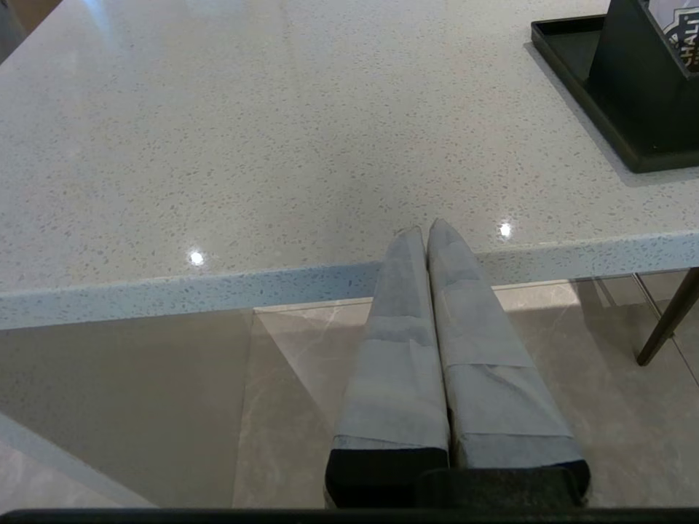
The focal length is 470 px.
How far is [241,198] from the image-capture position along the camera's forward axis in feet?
1.234

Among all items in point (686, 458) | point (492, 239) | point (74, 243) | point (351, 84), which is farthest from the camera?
point (686, 458)

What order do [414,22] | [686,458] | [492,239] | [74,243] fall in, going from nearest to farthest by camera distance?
[492,239], [74,243], [414,22], [686,458]

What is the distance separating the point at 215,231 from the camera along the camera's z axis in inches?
14.01

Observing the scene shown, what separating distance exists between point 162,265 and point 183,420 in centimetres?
62.1

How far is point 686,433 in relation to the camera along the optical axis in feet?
3.414

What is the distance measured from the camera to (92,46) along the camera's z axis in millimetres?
592

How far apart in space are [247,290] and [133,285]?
0.078 metres

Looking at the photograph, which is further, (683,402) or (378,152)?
(683,402)

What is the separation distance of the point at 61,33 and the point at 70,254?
42.3 cm

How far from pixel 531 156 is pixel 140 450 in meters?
0.683

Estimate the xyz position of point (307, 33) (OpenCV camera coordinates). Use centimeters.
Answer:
(-4.9, -27.1, 57.0)

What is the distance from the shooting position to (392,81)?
0.477 meters

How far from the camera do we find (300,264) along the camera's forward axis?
325 mm

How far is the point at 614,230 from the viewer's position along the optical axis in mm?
316

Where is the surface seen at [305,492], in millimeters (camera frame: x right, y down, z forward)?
(-102, 536, 1102)

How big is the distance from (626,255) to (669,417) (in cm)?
100.8

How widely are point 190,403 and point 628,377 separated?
3.359 feet

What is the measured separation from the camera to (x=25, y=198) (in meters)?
0.408

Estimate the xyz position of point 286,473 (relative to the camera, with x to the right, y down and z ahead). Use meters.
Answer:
(-0.149, 0.504, 1.132)

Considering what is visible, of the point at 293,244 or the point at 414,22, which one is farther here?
the point at 414,22

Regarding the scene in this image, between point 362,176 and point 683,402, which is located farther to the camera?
point 683,402

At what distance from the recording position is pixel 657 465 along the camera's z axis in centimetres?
100.9
